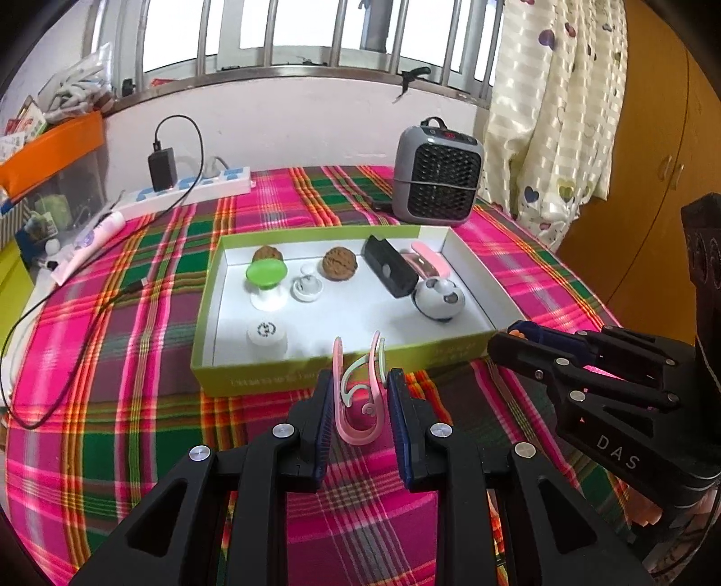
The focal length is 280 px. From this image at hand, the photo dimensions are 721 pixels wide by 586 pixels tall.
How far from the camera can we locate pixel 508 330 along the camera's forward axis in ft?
0.479

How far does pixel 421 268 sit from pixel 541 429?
184mm

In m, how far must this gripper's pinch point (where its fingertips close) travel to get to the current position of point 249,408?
0.081

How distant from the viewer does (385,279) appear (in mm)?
251

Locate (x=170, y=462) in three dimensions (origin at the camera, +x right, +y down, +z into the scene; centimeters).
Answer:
(-11.7, 9.6, 12.1)

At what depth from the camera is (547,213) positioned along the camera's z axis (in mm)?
652

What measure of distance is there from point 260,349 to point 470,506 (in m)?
0.156

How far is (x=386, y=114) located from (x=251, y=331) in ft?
1.911

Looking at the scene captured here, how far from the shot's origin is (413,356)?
17.4cm

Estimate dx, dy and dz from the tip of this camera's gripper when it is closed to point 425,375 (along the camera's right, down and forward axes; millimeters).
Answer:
(47, 14, 60)

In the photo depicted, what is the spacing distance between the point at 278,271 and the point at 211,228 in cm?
17.2

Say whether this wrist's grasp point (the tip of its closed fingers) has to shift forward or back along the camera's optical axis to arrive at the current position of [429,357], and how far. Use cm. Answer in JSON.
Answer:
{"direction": "forward", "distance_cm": 5.0}

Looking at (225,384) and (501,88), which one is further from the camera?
(501,88)

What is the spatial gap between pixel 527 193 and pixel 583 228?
1.198 feet

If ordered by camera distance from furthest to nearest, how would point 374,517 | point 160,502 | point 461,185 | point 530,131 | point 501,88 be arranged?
point 530,131
point 501,88
point 461,185
point 374,517
point 160,502

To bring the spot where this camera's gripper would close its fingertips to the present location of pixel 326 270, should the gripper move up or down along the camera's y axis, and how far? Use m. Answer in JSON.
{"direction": "up", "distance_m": 0.066}

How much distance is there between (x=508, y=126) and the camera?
53.9 cm

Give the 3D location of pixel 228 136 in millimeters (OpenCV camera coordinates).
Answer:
(-269, -347, 443)

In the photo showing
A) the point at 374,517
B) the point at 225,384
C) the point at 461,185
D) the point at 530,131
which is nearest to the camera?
the point at 374,517

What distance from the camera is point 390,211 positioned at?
37.6cm

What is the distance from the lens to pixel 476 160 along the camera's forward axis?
29.3 centimetres

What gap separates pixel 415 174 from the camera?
299 millimetres

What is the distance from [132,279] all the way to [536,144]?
0.886 metres

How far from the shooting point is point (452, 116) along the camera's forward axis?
558 mm

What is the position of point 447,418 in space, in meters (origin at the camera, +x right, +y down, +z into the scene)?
(0.058, 0.075, 0.169)

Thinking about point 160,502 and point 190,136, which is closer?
point 160,502
